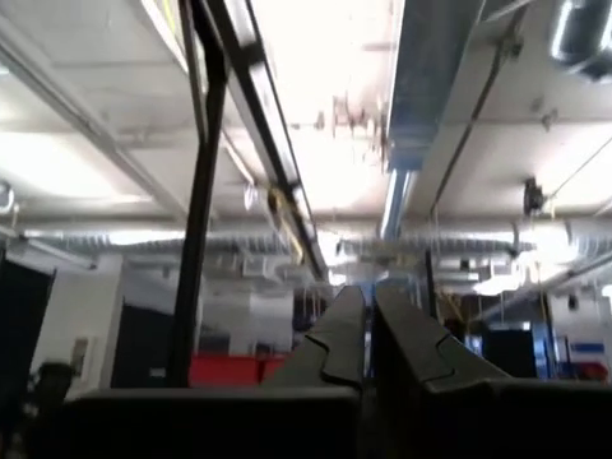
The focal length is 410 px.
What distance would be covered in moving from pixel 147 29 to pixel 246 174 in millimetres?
1603

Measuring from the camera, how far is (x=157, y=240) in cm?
458.8

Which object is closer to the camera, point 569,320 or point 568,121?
point 568,121

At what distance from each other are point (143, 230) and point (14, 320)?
6.368ft

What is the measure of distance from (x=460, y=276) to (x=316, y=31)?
11.891 ft

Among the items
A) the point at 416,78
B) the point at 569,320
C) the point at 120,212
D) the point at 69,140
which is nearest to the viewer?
the point at 416,78

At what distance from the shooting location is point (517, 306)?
5.116 m

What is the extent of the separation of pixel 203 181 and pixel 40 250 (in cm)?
485.9

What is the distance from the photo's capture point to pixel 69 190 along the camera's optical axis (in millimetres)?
4051

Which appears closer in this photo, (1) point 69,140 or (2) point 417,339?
(2) point 417,339

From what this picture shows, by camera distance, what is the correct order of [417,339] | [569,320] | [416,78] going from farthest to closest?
[569,320] → [416,78] → [417,339]

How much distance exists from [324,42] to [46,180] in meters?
2.993

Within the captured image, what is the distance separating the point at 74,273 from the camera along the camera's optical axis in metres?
5.292

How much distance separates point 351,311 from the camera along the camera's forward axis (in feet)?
0.283

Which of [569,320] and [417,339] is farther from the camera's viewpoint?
[569,320]

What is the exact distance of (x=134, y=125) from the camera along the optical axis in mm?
3140

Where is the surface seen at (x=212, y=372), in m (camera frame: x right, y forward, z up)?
(-0.603, 2.675, -0.925)

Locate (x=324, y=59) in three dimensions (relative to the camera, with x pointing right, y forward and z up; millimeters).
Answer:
(113, 2515, 1033)

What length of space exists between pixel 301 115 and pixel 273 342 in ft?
9.577

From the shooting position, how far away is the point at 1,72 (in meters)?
2.698

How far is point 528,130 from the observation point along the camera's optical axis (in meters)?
3.090

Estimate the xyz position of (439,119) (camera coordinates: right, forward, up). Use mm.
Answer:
(854, 2629, 705)

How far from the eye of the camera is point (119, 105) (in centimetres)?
292.7
